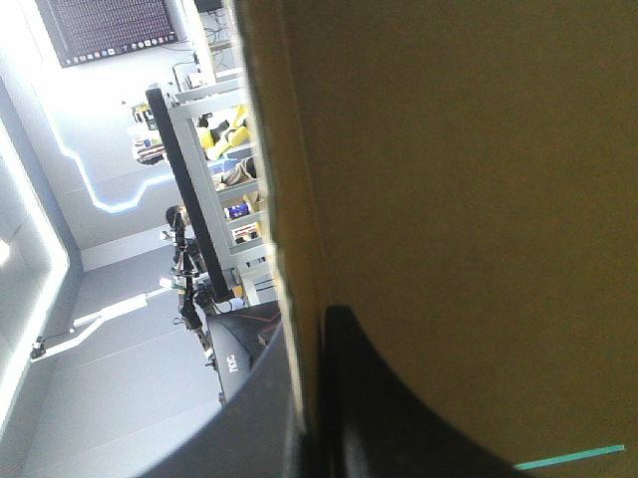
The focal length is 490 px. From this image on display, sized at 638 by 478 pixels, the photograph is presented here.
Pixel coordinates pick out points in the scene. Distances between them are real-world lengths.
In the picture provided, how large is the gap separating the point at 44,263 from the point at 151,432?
2322mm

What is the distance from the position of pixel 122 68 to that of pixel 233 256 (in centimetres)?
373.0

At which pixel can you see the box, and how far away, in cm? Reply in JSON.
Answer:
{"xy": [449, 199], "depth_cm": 15.1}

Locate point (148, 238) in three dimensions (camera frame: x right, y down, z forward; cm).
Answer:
(-185.7, 26.5, 551.2)

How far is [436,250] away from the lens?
155 mm

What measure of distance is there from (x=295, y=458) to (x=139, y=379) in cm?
420.7

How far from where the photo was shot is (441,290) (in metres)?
0.16

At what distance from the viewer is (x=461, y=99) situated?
144mm

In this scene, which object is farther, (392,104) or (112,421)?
(112,421)

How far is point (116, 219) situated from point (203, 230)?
3724 mm

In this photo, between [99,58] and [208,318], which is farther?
[99,58]

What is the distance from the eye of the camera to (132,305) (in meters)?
2.71

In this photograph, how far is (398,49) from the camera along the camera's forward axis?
0.14 meters

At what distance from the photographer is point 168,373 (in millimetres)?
3802

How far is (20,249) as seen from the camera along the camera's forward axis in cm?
452.4

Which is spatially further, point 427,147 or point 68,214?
point 68,214

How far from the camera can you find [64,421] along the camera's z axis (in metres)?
3.72

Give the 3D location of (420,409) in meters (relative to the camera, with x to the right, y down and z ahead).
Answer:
(0.016, 0.029, 0.074)
